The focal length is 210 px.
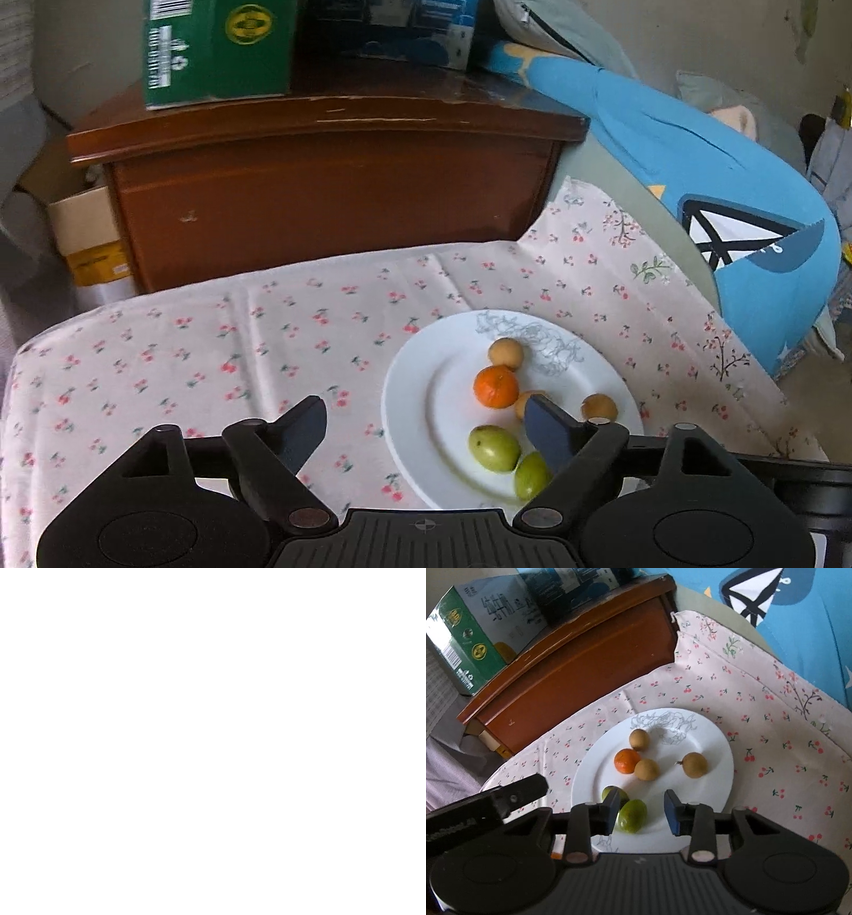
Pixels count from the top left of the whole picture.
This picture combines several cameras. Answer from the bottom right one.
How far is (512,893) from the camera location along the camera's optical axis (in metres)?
0.04

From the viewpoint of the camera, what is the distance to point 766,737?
0.706 ft

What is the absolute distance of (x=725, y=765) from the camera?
0.21 meters

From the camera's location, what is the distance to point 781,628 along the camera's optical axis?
0.13m

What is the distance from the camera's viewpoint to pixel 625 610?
30.6 centimetres

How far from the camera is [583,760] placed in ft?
0.98

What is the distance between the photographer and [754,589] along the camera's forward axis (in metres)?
0.13

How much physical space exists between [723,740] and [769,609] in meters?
0.15

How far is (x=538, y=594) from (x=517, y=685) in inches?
12.44

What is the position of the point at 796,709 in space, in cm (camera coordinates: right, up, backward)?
(15.2, 3.1, -16.5)

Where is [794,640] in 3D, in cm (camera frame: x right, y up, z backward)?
(12.5, 8.2, -12.4)

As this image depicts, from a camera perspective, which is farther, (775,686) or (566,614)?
(566,614)

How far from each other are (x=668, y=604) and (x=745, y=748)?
0.27 m

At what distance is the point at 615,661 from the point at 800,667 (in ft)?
0.99

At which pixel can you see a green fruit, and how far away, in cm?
(633,815), 20.1 cm

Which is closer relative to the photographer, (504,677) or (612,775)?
(612,775)

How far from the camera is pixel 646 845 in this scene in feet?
0.62

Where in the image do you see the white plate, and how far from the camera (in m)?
[717, 749], 0.224 m

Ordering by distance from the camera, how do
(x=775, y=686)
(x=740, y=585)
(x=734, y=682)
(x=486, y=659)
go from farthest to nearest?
(x=486, y=659) → (x=734, y=682) → (x=775, y=686) → (x=740, y=585)
